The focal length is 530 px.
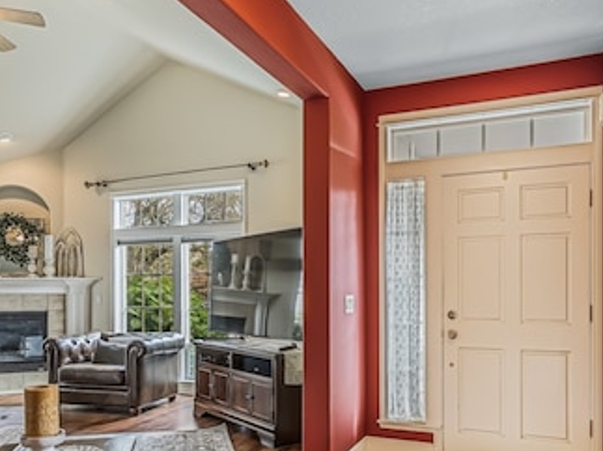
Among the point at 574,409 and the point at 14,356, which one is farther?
the point at 14,356

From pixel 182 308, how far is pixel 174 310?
0.12m

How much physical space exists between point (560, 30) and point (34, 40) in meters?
4.36

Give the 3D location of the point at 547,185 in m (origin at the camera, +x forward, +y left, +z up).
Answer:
(3.51, -1.59, 0.24)

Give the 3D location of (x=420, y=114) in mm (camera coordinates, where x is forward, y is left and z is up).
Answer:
(3850, -830, 754)

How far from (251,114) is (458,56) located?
108 inches

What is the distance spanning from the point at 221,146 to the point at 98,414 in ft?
10.0

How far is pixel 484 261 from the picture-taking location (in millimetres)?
3628

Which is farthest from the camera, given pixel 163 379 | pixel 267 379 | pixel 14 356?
pixel 14 356

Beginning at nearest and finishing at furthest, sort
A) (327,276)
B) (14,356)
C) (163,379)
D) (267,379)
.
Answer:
(327,276) < (267,379) < (163,379) < (14,356)

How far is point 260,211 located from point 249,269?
85cm

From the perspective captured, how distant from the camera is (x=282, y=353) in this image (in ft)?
13.7

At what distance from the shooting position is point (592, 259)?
334cm

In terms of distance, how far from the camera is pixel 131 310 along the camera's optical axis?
21.4 ft

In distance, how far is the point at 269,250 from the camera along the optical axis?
4795mm

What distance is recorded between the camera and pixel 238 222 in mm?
5816

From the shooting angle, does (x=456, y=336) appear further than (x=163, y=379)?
No

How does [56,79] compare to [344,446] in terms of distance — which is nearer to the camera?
[344,446]

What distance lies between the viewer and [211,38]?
409 centimetres

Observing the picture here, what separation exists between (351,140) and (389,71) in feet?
1.66

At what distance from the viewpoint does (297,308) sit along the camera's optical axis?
4497mm

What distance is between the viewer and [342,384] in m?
3.38

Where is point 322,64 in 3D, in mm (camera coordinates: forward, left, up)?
(3294, -118, 936)
